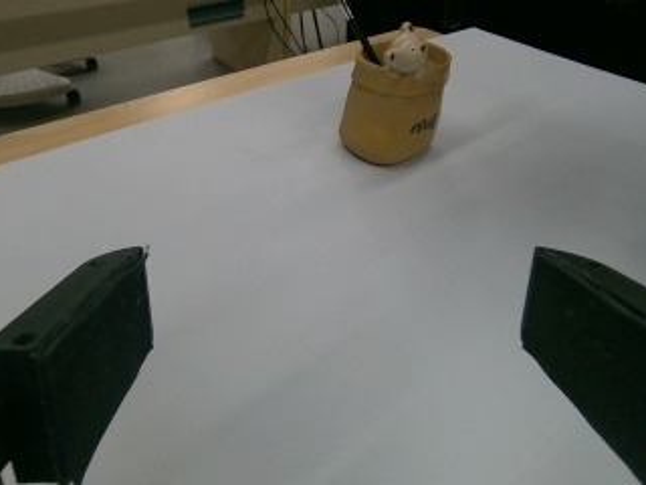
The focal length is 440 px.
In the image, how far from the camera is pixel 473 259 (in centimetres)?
29.2

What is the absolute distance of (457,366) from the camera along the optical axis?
0.23 metres

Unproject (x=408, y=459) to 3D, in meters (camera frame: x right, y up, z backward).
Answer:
(0.037, -0.095, -0.195)

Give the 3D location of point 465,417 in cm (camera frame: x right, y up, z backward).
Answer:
(6.7, -8.2, -21.1)

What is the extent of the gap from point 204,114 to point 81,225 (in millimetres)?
181

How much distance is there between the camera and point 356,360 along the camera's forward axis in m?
0.23

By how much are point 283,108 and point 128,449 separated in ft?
1.11

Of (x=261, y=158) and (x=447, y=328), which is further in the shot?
(x=261, y=158)

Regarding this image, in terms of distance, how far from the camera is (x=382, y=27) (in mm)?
1358

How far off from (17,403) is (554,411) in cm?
22.8

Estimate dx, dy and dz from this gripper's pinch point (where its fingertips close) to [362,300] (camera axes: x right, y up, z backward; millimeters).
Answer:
(21, -28, -147)

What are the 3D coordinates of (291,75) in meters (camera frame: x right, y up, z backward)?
(-0.039, 0.205, -0.535)

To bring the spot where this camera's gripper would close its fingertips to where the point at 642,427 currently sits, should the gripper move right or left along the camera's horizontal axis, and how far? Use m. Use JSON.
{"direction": "right", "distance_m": 0.047}

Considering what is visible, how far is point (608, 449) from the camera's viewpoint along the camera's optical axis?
0.21 metres

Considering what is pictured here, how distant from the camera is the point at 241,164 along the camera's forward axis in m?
0.36

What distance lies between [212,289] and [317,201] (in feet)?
0.36

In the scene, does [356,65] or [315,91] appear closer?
[356,65]

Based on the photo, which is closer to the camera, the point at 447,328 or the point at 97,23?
the point at 447,328

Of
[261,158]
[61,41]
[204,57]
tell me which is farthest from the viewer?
[204,57]

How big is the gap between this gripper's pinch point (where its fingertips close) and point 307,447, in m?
0.12

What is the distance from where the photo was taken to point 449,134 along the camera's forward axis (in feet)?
1.36

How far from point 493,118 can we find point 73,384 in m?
0.45

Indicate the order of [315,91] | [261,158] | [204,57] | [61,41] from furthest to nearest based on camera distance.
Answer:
[204,57]
[61,41]
[315,91]
[261,158]

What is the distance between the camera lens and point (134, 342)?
8.5 cm

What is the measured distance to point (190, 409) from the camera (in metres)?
0.20

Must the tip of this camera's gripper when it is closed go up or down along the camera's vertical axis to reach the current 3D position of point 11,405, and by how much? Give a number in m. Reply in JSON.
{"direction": "down", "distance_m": 0.017}

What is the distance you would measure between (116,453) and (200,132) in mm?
286
